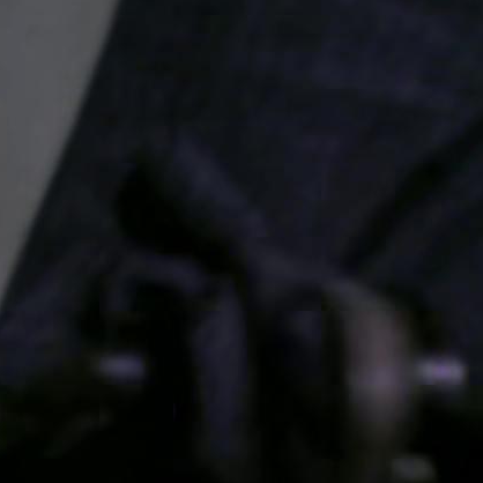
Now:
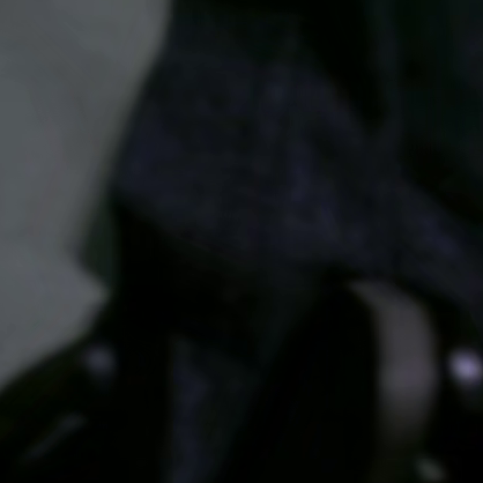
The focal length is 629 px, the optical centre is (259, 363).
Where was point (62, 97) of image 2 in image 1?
[9, 270]
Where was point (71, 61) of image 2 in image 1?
[11, 244]
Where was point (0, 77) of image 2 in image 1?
out of view
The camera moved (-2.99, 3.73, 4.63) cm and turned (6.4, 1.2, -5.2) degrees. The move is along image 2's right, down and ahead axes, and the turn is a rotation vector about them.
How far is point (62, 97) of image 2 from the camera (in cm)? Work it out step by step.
In image 1: (9, 270)
Lens distortion: small
With the camera's turn undone = (9, 270) rotated by (-6.4, -1.2, 5.2) degrees = (3, 318)
Disparity in y = 318 - 97 = 221 px
Pixels from centre = 318 - 363 = -45 px
Depth = (focal length · move down - pixels from centre · move ahead) / disparity = (629 · 3.73 - (-45) · 4.63) / 221 = (2346.17 - (-208.35)) / 221 = 2554.52 / 221 = 11.6 cm
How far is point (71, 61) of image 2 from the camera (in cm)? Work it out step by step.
In image 1: (11, 244)
Lens distortion: small
With the camera's turn undone = (11, 244) rotated by (-6.4, -1.2, 5.2) degrees = (9, 293)
Disparity in y = 293 - 61 = 232 px
Pixels from centre = 293 - 363 = -70 px
Depth = (focal length · move down - pixels from centre · move ahead) / disparity = (629 · 3.73 - (-70) · 4.63) / 232 = (2346.17 - (-324.1)) / 232 = 2670.27 / 232 = 11.5 cm
